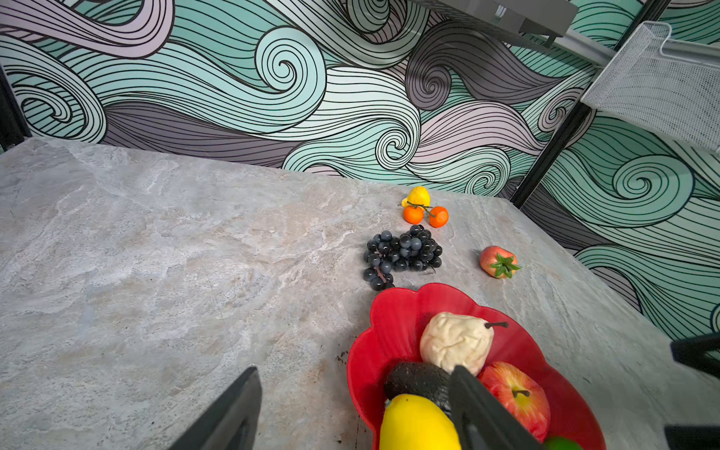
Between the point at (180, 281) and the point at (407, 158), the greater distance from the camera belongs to the point at (407, 158).
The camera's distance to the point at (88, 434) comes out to 193 mm.
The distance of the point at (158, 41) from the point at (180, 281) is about 400 mm.
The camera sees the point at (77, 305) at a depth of 258 mm.
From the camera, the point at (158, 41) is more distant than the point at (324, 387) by 170 mm.
